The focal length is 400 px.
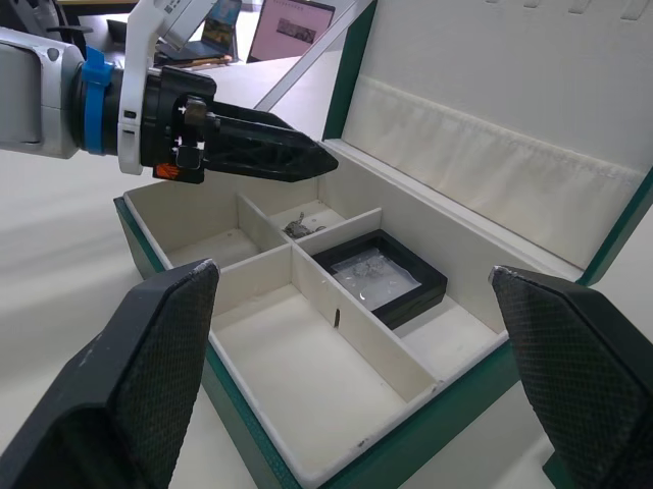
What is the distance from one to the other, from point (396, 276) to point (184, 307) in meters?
0.209

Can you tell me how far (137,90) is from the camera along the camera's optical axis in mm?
201

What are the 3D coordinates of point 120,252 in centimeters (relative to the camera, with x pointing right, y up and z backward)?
(-15.8, -0.6, -30.9)

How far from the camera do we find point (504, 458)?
0.189 metres

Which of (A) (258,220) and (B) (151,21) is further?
(A) (258,220)

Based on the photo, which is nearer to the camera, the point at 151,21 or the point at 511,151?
the point at 151,21

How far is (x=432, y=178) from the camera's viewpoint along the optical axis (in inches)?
11.12

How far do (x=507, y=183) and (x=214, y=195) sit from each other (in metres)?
0.201

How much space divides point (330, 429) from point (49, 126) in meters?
0.210

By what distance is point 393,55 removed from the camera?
29.0cm

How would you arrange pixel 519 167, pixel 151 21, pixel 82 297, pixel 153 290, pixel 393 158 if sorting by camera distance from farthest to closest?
pixel 393 158
pixel 82 297
pixel 519 167
pixel 151 21
pixel 153 290

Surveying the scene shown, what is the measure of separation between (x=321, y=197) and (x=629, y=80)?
0.229 m

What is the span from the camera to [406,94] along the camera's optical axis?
287 millimetres

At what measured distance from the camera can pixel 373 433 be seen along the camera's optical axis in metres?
0.138

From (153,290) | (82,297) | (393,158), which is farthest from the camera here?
(393,158)

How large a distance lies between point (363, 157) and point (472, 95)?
0.096m

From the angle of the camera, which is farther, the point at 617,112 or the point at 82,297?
the point at 82,297

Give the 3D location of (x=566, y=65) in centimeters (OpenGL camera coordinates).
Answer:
(12.6, 9.3, -20.6)

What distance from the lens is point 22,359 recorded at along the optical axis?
230 mm

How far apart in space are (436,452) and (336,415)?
0.051 metres

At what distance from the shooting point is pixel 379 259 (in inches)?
11.27

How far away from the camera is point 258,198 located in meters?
0.325

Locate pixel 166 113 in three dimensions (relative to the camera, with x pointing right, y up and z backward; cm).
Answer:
(-8.3, 6.8, -20.9)
